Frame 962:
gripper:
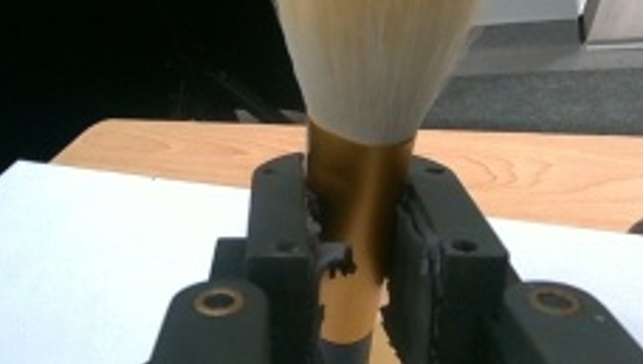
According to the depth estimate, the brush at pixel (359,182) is 3.7 inches from the camera.
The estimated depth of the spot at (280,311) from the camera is 3.1 inches.
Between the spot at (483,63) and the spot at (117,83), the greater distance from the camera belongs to the spot at (483,63).
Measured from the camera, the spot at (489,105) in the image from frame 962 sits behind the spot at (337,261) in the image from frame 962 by 56.0 inches.
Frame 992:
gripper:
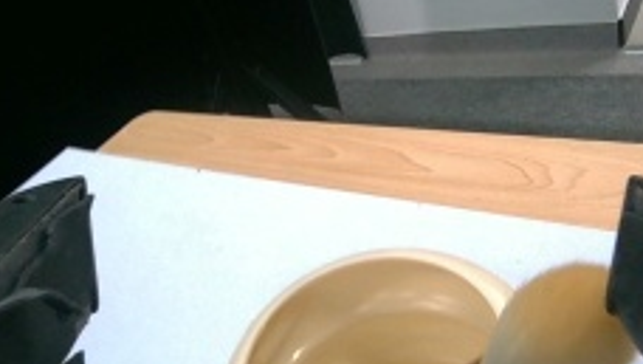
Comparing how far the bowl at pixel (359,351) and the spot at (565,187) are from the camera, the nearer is the bowl at pixel (359,351).
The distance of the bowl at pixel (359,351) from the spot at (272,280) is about 5.5 inches.
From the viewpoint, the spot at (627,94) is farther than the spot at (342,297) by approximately 47.8 inches.
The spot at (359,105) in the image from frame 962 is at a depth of 3.4 inches.
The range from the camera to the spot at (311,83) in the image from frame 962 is 3.5 inches.
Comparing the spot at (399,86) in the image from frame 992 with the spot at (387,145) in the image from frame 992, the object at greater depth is the spot at (399,86) in the image from frame 992.
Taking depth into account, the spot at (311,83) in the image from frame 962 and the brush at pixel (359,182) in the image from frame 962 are 0.7 inches apart.
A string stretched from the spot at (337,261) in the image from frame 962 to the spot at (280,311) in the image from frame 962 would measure 0.8 inches.
